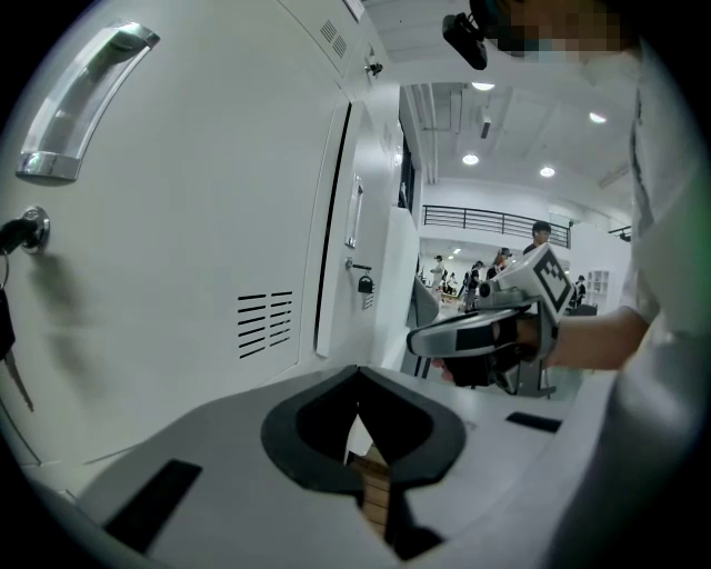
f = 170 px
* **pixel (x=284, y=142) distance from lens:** 13.0 cm
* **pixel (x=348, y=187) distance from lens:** 21.6 cm
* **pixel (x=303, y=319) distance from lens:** 21.0 cm
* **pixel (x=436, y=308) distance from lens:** 80.7 cm
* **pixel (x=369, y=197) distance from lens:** 29.7 cm
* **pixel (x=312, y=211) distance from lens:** 19.2 cm
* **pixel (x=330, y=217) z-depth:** 22.7 cm
